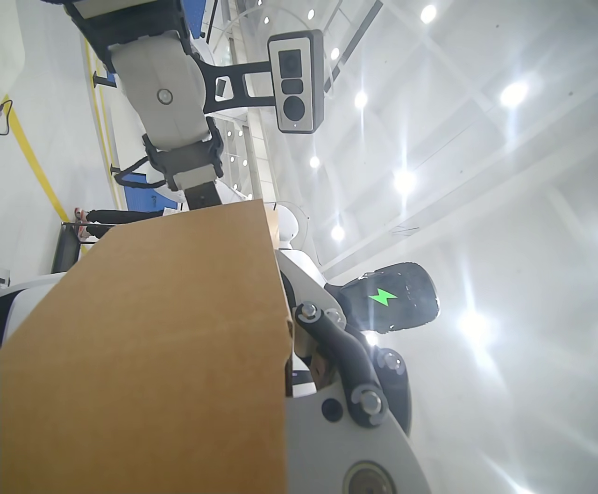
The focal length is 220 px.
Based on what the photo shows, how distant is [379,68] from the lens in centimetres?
413.0

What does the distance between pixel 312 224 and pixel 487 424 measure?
5068 millimetres

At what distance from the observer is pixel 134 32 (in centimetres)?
10.0

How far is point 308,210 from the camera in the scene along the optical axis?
18.844ft

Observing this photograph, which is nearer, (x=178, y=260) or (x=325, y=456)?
(x=325, y=456)

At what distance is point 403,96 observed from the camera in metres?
3.982

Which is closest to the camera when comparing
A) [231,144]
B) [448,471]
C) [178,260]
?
[178,260]

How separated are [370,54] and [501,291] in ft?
16.147

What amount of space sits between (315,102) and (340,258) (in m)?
5.130

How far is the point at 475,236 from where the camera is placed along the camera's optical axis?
3.564m

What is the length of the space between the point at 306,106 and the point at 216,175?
0.093m

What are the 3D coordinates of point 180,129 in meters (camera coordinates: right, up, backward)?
(-0.066, 0.076, -0.137)

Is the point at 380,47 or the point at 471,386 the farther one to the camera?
the point at 380,47

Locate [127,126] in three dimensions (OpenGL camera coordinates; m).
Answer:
(-2.078, 1.631, -2.806)

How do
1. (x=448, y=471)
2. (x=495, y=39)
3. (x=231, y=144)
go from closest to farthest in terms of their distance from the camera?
(x=495, y=39), (x=448, y=471), (x=231, y=144)

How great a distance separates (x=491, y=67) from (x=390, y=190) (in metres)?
2.393

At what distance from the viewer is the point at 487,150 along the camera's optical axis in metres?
3.383

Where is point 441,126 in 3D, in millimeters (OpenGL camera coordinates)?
(2678, 2144, -3693)

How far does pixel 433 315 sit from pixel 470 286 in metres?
4.219

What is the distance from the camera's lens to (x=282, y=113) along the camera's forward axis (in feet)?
0.591

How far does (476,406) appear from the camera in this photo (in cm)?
353.9

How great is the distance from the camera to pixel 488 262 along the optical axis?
3461 mm

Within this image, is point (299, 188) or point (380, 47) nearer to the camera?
point (380, 47)
